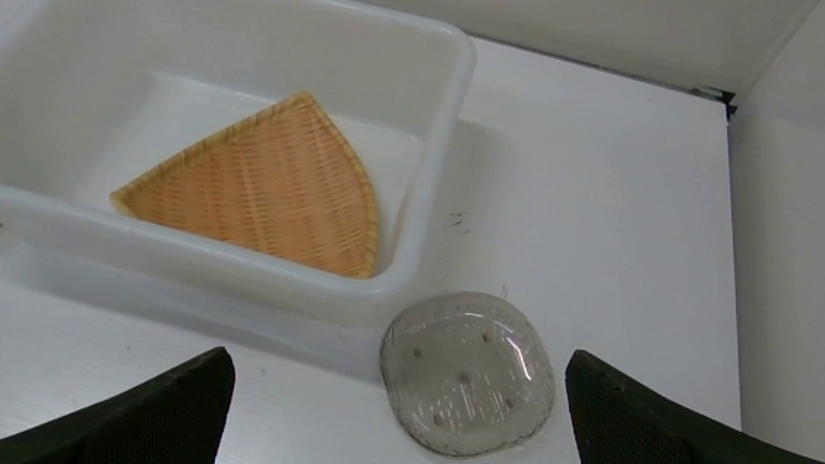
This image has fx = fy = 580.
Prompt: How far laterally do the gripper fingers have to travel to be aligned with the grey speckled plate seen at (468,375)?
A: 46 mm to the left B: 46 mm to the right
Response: B

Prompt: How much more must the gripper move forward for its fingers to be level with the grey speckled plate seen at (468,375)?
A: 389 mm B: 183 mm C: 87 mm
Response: B

